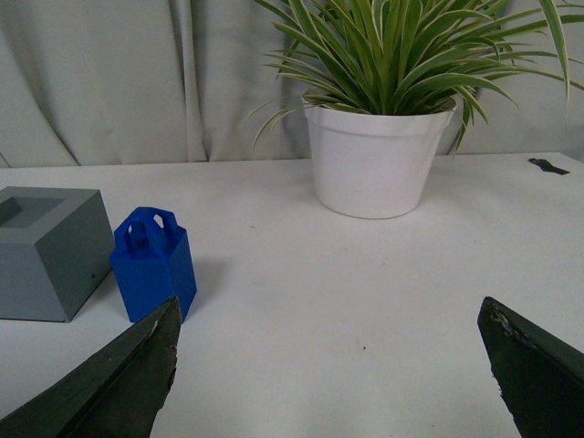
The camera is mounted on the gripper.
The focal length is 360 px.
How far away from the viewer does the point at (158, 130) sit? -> About 57.6 centimetres.
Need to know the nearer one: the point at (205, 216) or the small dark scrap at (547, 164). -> The closer one is the point at (205, 216).
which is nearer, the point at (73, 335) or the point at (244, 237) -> The point at (73, 335) is closer.
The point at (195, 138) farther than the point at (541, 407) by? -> Close to 50.8 centimetres.
